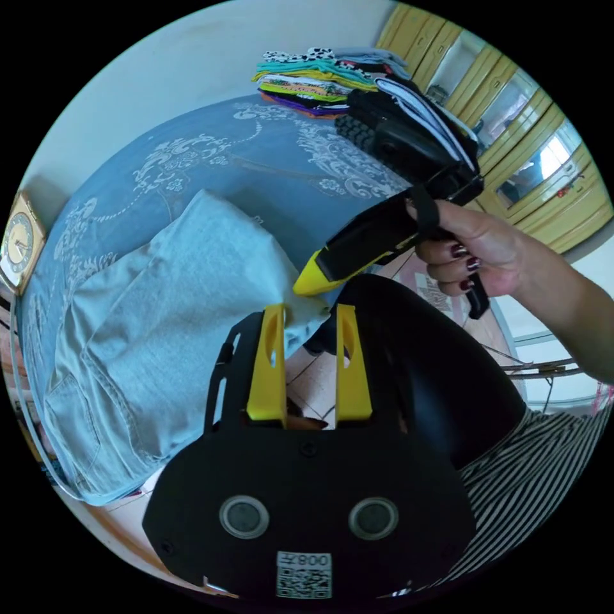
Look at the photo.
Question: Find the distance between the spot at (x=244, y=268) and the spot at (x=197, y=180).
A: 38.4 centimeters B: 278.2 centimeters C: 143.8 centimeters D: 74.3 centimeters
Answer: A: 38.4 centimeters

Question: Of the two, the spot at (x=270, y=193) and the spot at (x=204, y=236), which is closest to the camera?
A: the spot at (x=204, y=236) B: the spot at (x=270, y=193)
Answer: A: the spot at (x=204, y=236)

Question: camera to the spot at (x=197, y=180) distance pls
A: 38.3 centimeters B: 24.2 centimeters
Answer: A: 38.3 centimeters

Question: Is the spot at (x=359, y=437) out past 10 centimeters from the camera?
A: Yes B: No
Answer: B: No

Question: Say whether the spot at (x=162, y=394) is located less than 50 centimeters from the camera that shot this.
A: Yes B: No
Answer: A: Yes

Question: How far is the spot at (x=244, y=268) from me, looking through this camera?
A: 50.1 centimeters B: 80.4 centimeters C: 31.2 centimeters D: 129.0 centimeters
Answer: C: 31.2 centimeters

Question: Give the depth of the spot at (x=274, y=190) relative to the camera.
A: 40.5 centimeters B: 74.5 centimeters
Answer: A: 40.5 centimeters

Question: If you measured straight from the spot at (x=162, y=394) to the spot at (x=204, y=236) with a ruler, what would you get?
A: 30.3 centimeters B: 16.9 centimeters
Answer: A: 30.3 centimeters

